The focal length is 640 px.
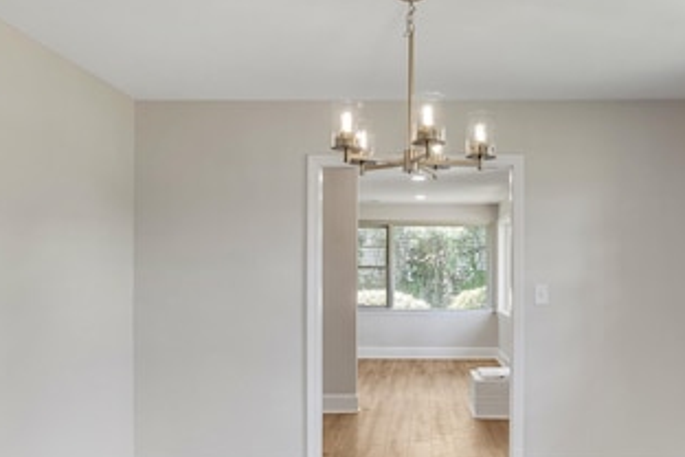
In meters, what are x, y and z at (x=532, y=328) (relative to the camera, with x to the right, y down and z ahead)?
(1.19, 0.63, 3.82)

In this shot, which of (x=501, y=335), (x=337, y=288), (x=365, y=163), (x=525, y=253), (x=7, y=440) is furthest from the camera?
(x=501, y=335)

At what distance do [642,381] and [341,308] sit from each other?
10.1ft

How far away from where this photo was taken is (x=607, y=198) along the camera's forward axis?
384 cm

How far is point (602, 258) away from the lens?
3.81 m

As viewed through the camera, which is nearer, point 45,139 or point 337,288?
point 45,139

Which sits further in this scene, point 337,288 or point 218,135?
point 337,288

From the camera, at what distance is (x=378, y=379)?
8.01 m

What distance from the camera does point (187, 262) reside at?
13.5 ft

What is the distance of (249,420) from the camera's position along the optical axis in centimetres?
401

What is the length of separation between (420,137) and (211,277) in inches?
86.8

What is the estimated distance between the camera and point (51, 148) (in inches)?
133

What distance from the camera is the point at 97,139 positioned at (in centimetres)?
380

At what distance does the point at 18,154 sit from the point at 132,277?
1213mm

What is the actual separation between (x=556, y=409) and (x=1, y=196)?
3.15 metres

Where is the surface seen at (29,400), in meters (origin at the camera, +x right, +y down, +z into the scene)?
(-1.41, 0.81, 3.10)

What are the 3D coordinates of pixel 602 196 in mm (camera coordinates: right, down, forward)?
(1637, -197, 3840)

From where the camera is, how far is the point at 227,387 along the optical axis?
159 inches

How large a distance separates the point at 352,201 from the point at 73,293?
10.4ft

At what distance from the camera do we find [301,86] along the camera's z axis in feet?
12.5

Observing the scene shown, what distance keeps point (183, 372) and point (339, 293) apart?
91.3 inches

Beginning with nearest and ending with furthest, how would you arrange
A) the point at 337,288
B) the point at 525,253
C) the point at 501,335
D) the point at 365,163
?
1. the point at 365,163
2. the point at 525,253
3. the point at 337,288
4. the point at 501,335

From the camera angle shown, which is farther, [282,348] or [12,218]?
[282,348]
